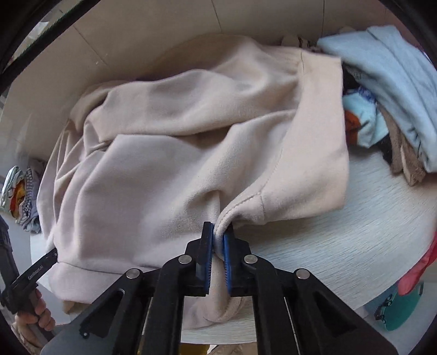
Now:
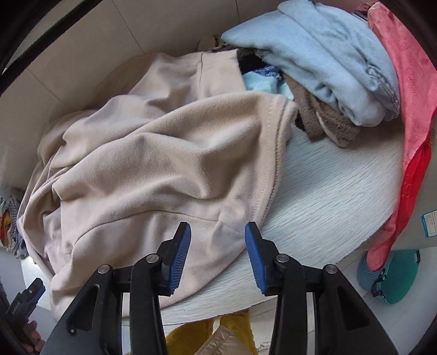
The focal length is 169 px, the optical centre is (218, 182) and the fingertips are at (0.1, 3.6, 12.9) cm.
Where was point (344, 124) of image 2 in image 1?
[419, 168]
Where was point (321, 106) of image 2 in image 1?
[408, 147]
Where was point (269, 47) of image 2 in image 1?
[378, 76]
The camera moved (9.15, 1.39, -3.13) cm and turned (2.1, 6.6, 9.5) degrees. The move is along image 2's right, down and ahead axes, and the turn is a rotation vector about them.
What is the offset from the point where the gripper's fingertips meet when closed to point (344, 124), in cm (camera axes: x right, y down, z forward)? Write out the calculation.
Same point in image 1: (419, 168)
Lens distortion: too large to triangulate
Depth by eye: about 15.0 cm
Right of the camera: about 14.9 cm
Down from the camera: about -6.8 cm
From the fingertips = (right, down, depth) - fingertips = (14.9, -6.8, 15.0) - (0.1, 3.6, 12.9) = (14.8, -10.4, 2.1) cm
If I closed now, would that point be between the fingertips? no
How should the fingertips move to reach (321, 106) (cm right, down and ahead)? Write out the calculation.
Same point in image 1: (408, 147)
Lens distortion: too large to triangulate
Depth by eye: about 16.1 cm
Right of the camera: about 12.5 cm
Down from the camera: about -9.2 cm
From the fingertips = (right, down, depth) - fingertips = (12.5, -9.2, 16.1) - (0.1, 3.6, 12.9) = (12.4, -12.8, 3.2) cm
If I closed now, would that point be between the fingertips? no
